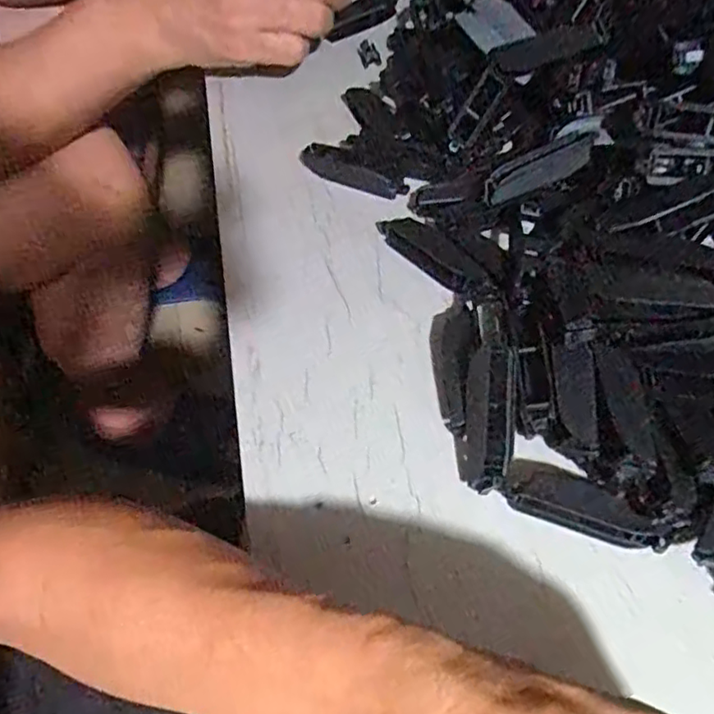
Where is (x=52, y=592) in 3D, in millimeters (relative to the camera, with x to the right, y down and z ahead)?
(-119, 92, 250)

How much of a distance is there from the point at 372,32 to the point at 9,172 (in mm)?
324

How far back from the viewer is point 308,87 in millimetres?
475

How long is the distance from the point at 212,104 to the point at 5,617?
0.370m

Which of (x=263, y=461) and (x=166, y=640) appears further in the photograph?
(x=263, y=461)

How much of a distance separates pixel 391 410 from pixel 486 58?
240 millimetres

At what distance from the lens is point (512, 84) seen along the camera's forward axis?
403 millimetres

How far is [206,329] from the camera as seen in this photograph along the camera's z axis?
108.5 cm

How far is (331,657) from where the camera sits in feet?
0.682

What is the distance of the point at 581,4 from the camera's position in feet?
1.262

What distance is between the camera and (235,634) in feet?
0.728

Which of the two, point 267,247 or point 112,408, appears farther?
point 112,408

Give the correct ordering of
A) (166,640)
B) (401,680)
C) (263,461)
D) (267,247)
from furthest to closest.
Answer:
1. (267,247)
2. (263,461)
3. (166,640)
4. (401,680)

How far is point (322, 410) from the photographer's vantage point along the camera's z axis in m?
0.348

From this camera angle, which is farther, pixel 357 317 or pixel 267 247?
pixel 267 247

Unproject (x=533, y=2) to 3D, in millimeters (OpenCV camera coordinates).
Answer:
(112, -225, 406)

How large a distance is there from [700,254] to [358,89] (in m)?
0.266

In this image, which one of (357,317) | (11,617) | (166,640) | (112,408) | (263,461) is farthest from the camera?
(112,408)

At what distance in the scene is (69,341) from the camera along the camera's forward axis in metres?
0.695

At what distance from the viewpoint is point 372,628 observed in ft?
0.677

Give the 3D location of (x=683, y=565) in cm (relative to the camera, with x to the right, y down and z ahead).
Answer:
(14.6, 9.3, 28.6)

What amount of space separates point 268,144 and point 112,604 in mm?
337

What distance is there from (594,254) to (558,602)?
0.560 ft
